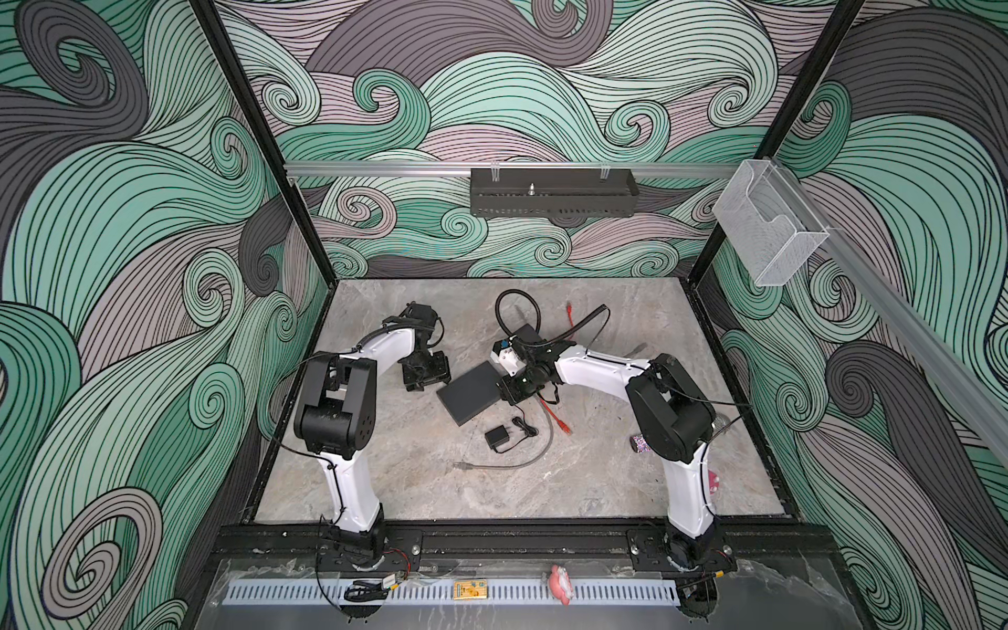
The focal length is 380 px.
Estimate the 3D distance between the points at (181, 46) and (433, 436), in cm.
91.2
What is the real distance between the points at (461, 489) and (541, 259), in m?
0.736
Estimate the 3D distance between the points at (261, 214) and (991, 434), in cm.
135.8
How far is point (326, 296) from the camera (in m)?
1.271
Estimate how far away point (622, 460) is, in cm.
87.3
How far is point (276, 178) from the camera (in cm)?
98.0
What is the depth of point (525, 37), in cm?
78.0
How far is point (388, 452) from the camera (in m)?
0.881
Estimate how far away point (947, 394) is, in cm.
54.8
